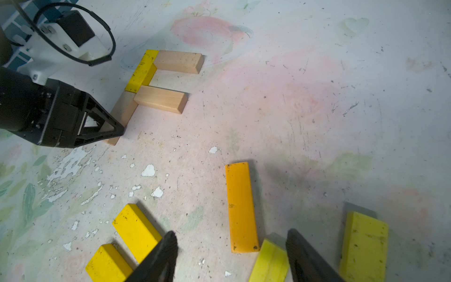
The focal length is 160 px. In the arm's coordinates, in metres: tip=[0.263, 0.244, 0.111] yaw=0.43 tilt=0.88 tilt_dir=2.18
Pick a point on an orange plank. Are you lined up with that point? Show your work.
Orange plank: pixel (241, 207)
Going straight down, the gripper lands at: (244, 227)
Error right in the picture ≈ -0.002 m
Error up in the picture ≈ 0.020 m
Picture right, in the arm's axes = (cos(yaw), sin(yaw)) = (cos(0.43), sin(0.43)) = (0.909, 0.417)
Picture up, in the arm's axes = (-sin(yaw), cos(yaw)) = (-0.417, 0.909)
Move = error right × picture right + error up × picture up = -0.002 × (0.909, 0.417) + 0.020 × (-0.417, 0.909) = (-0.010, 0.017) m
Target = tip + move = (0.263, 0.244) + (-0.010, 0.017) = (0.253, 0.261) m
Length of the move = √((-0.010)² + 0.017²) = 0.01972 m
Lined up (within 0.02 m)? 0.01972 < 0.02, so yes
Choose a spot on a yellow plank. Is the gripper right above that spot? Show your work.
Yellow plank: pixel (142, 70)
Going straight down, the gripper lands at: (244, 227)
Error right in the picture ≈ -0.178 m
Error up in the picture ≈ 0.240 m
Picture right, in the arm's axes = (cos(yaw), sin(yaw)) = (cos(0.43), sin(0.43)) = (0.909, 0.417)
Picture up, in the arm's axes = (-sin(yaw), cos(yaw)) = (-0.417, 0.909)
Move = error right × picture right + error up × picture up = -0.178 × (0.909, 0.417) + 0.240 × (-0.417, 0.909) = (-0.262, 0.144) m
Target = tip + move = (0.263, 0.244) + (-0.262, 0.144) = (0.001, 0.388) m
Length of the move = √((-0.262)² + 0.144²) = 0.299 m
Lined up (within 0.02 m)? 0.299 ≥ 0.02, so no
